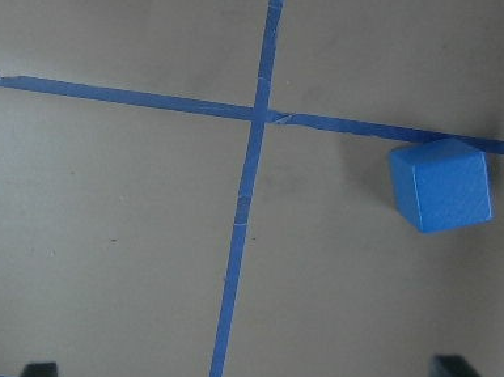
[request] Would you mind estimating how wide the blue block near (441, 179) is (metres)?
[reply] 0.062
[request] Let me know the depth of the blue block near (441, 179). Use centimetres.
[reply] 40.2
